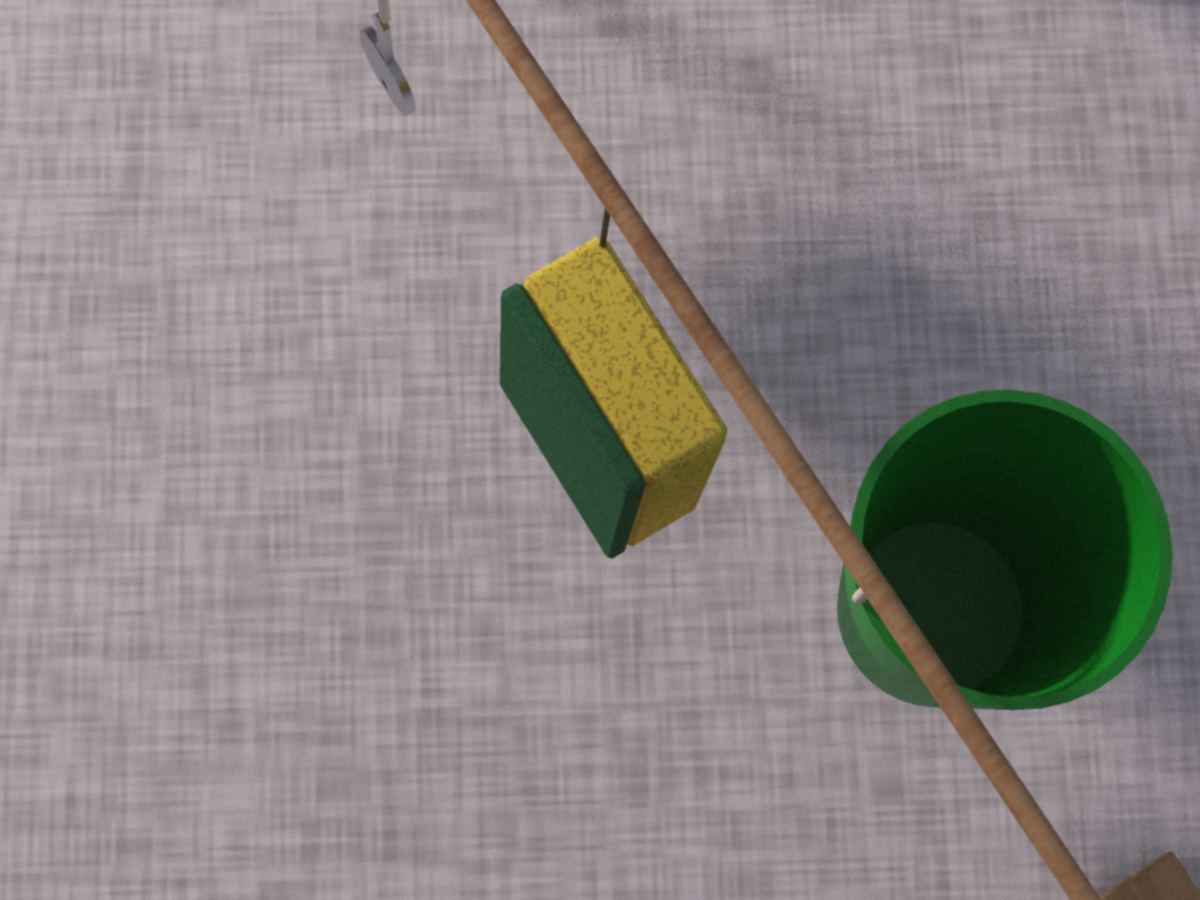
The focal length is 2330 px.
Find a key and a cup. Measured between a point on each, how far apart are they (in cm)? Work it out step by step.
Key: at (386, 65), depth ~ 70.4 cm
Cup: at (1009, 551), depth ~ 64.5 cm
Difference in the image plane ~ 22.9 cm
Depth difference = 70.4 - 64.5 = 5.9 cm
Straight-line distance = sqrt(difference in the image plane**2 + depth difference**2) = sqrt(22.9**2 + 5.9**2) = 23.6 cm
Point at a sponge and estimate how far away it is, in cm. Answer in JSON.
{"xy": [607, 396], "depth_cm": 57.7}
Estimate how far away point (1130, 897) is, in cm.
72.5
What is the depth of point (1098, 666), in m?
0.56
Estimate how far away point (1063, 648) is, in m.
0.60
